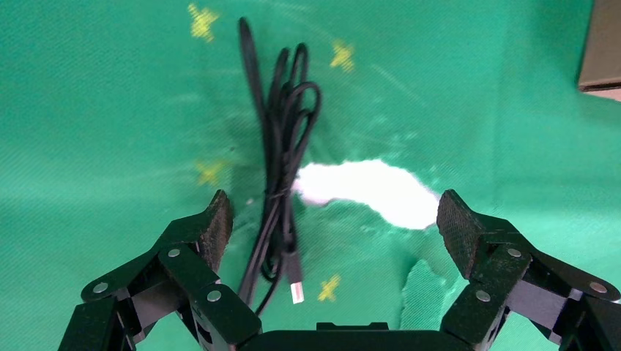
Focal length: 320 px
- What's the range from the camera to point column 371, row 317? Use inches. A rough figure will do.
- 7 in.
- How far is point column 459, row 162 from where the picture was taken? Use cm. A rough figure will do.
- 19 cm.
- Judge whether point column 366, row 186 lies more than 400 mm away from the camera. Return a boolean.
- False
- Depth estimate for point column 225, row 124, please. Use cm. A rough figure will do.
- 16 cm.
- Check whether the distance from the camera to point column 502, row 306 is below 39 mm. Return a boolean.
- False
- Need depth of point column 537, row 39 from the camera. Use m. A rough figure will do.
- 0.19 m.
